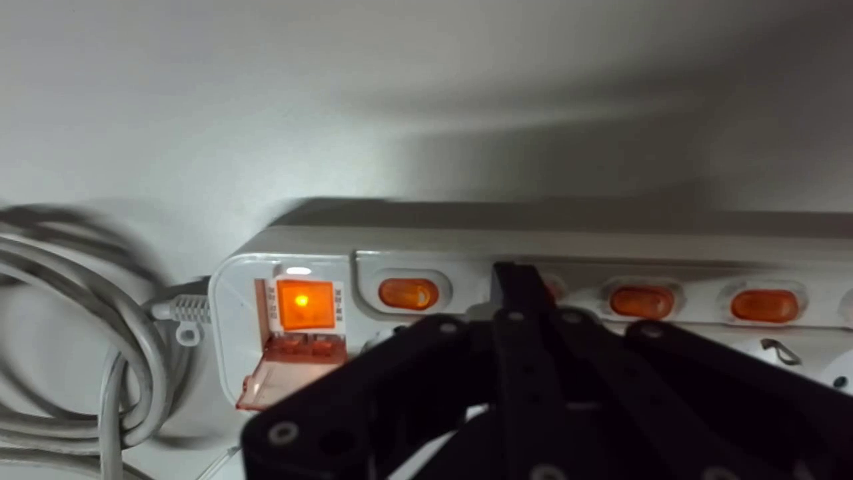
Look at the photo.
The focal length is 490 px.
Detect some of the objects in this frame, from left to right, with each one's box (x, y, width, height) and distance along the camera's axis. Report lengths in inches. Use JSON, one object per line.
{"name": "coiled gray cable", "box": [0, 237, 188, 243], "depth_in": 9.8}
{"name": "white power strip", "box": [209, 227, 644, 183], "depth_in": 7.4}

